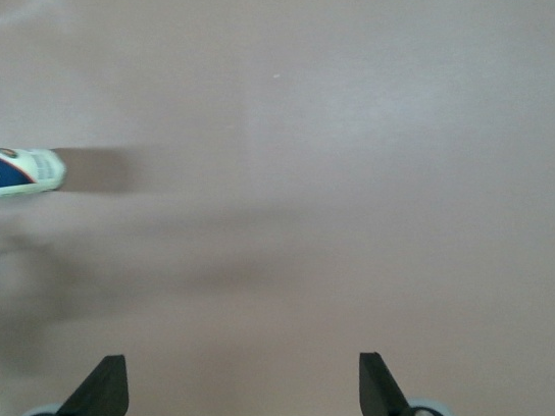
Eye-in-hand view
Input: How much distance separates the camera from the spot at x=132, y=248? I need it in mm. A rough figure will do.
Output: 678
Input: how about the spot at x=90, y=249, is it farther than 500 mm from the camera
Output: Yes.
Input: Give the depth of the spot at x=150, y=5 relative to the camera. I need it in mm. A rough figure will do.
Output: 619
Input: what is distance of the spot at x=173, y=333 to the camera
I need it in mm. A rough figure will do.
Output: 695
